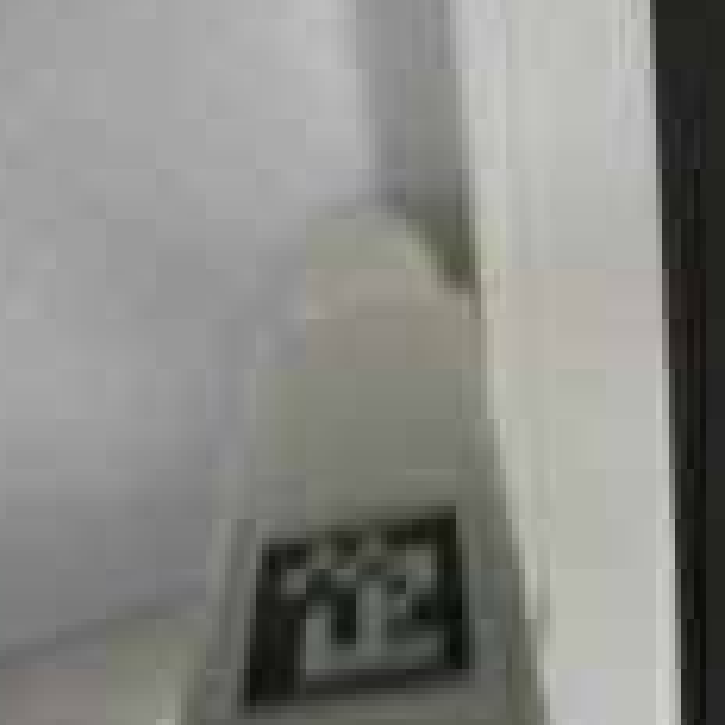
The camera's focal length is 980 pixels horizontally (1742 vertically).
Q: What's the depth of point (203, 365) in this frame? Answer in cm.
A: roughly 17.9cm
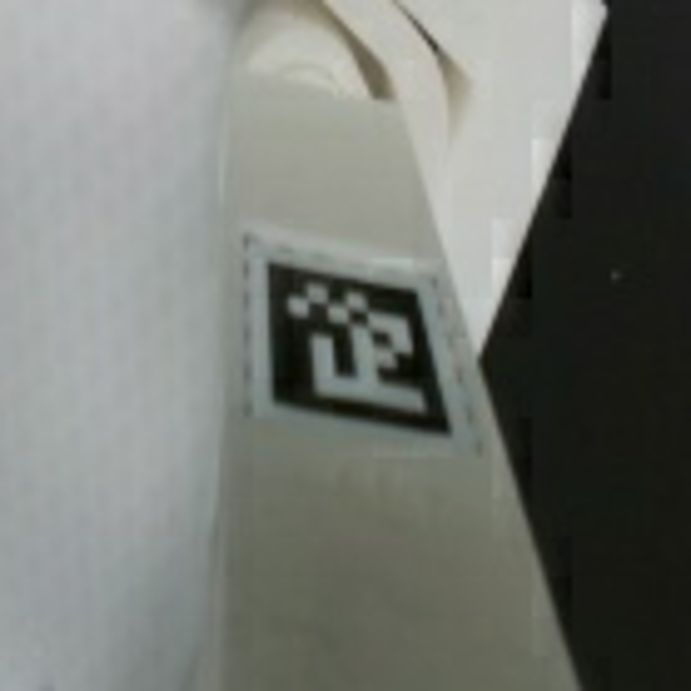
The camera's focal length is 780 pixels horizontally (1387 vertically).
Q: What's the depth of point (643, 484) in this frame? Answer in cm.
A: roughly 22.0cm
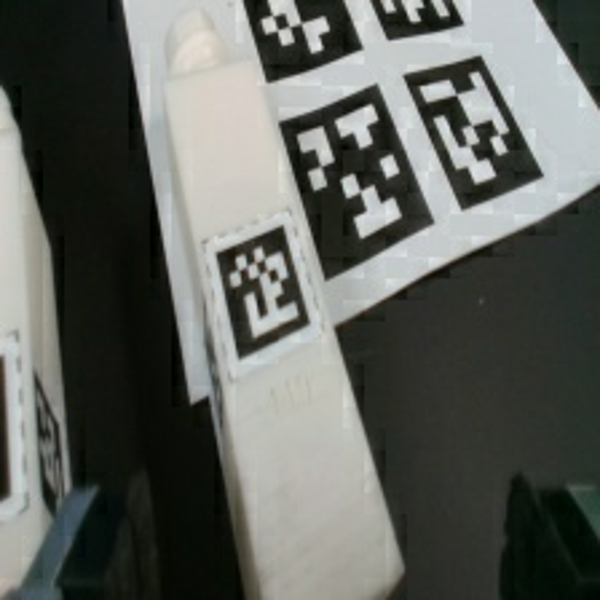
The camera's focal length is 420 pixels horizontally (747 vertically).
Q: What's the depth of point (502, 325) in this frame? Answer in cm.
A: roughly 15.7cm
